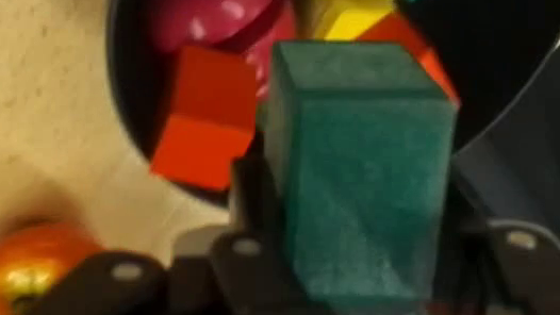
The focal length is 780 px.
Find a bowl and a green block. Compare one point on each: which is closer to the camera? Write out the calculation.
Bowl: at (529, 18), depth ~ 29.1 cm
Green block: at (364, 158), depth ~ 14.0 cm
Comparison: 14.0 < 29.1
Answer: green block
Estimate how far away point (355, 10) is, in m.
0.285
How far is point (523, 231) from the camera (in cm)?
13.2
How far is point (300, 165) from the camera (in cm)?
13.9
